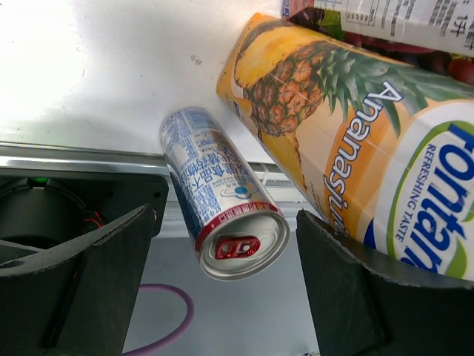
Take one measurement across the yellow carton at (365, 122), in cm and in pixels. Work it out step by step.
Physical size ≈ 7.3 cm
Edges: (331, 223), (387, 58)
Size in the image = √((387 − 331)² + (223 − 58)²) = 174 px
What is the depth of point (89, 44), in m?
0.189
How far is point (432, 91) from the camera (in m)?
0.095
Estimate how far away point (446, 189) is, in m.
0.081
